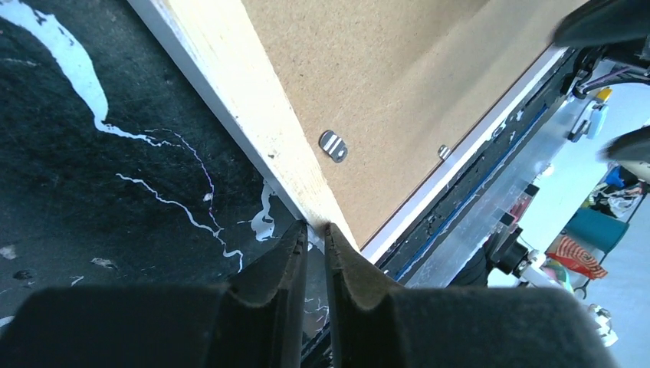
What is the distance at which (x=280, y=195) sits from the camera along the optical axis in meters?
0.117

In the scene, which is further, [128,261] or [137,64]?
[128,261]

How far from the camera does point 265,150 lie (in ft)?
0.310

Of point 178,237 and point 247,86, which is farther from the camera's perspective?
point 178,237

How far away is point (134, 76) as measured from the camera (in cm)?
7.8

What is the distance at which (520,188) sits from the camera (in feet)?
2.451

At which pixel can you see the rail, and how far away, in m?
(254,115), 0.085 m

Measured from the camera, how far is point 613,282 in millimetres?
2138

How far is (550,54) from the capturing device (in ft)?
0.888

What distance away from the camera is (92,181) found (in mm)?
85

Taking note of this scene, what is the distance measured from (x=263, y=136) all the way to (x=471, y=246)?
750 millimetres

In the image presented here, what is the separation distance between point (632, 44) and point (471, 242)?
1.359ft

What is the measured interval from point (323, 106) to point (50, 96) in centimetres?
7.6

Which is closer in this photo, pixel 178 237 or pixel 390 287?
pixel 390 287

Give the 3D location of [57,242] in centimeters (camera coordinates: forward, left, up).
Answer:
(8.7, 7.0, -1.5)

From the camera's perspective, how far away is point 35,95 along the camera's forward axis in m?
0.067

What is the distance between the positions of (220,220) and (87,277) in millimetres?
45

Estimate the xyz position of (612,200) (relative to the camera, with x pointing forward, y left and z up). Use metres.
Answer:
(2.222, -1.992, -0.090)
